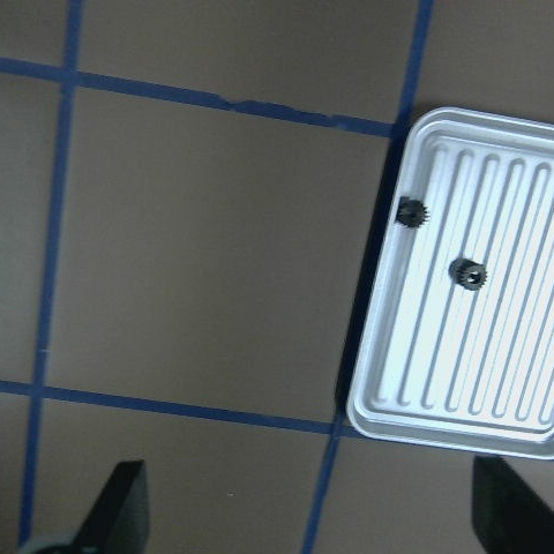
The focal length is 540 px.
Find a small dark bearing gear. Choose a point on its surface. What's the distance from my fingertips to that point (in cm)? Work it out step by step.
Where the fingertips would meet: pixel (306, 470), depth ≈ 16.0 cm
Small dark bearing gear: pixel (411, 210), depth ≈ 39.3 cm
Ahead = object depth − fingertip depth = 39.3 − 16.0 = 23.3 cm
Right of the fingertips ≈ 9.4 cm
Down from the fingertips ≈ -10.6 cm
Distance = √(ahead² + right² + down²) = √(23.3² + 9.4² + (-10.6)²) = 27.3 cm
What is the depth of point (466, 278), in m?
0.405
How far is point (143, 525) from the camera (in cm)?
14.2
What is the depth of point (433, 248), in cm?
41.1
